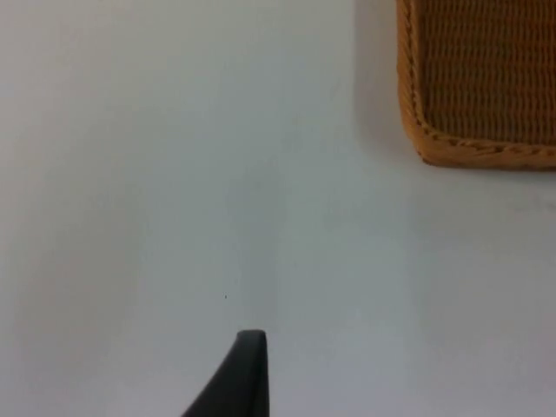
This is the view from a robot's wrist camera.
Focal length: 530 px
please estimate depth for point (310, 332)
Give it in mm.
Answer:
It's roughly 378 mm from the lens.
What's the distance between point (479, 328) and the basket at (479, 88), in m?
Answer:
0.198 m
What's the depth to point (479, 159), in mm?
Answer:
The camera is 401 mm from point (479, 159).
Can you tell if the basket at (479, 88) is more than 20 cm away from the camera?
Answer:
Yes.
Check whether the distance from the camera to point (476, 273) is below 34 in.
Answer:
Yes.
